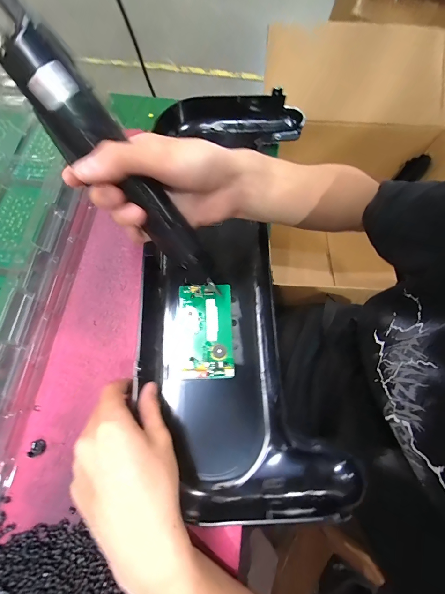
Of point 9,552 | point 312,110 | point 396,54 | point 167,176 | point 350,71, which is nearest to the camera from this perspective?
point 167,176

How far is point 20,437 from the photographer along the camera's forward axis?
267 mm

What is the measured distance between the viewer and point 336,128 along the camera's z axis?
77.0 centimetres

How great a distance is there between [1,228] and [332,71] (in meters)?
1.158

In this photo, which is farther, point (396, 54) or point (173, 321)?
point (396, 54)

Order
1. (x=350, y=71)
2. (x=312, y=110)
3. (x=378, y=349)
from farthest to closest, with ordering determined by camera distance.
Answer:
(x=312, y=110)
(x=350, y=71)
(x=378, y=349)

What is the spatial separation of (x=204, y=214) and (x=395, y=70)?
1.035 m

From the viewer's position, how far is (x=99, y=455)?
0.187 meters

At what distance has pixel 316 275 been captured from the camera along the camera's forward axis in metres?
0.882

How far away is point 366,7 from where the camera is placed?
0.899 metres

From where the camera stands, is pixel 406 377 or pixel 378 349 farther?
pixel 378 349

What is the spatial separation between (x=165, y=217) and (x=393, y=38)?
968 mm

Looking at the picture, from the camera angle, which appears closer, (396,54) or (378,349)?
(378,349)

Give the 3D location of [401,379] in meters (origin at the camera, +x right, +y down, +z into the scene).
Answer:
(0.196, 0.090, 0.287)

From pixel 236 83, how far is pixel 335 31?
0.954 m

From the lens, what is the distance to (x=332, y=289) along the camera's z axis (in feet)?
1.870

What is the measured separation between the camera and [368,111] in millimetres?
1006

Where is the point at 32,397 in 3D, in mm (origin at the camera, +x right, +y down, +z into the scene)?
(-202, 108, 281)

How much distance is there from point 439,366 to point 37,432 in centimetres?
40.1

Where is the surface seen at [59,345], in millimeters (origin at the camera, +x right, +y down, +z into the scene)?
(-185, 56, 301)

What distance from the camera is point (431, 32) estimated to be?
71.2 centimetres

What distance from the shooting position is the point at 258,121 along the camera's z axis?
39.5 cm

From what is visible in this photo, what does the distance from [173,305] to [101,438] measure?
0.495ft
